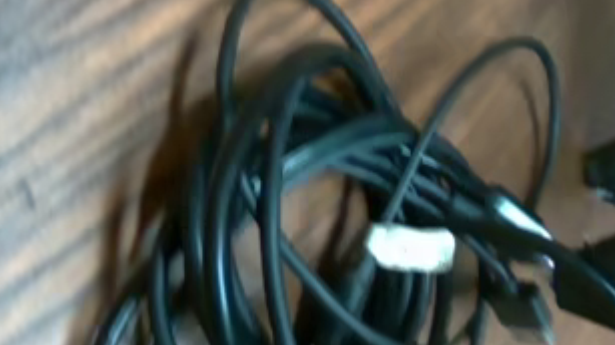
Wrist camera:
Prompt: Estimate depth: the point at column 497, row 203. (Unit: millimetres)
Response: ~179 mm

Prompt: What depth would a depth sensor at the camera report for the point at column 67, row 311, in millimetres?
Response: ~135 mm

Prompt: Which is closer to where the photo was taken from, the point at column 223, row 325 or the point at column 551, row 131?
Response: the point at column 223, row 325

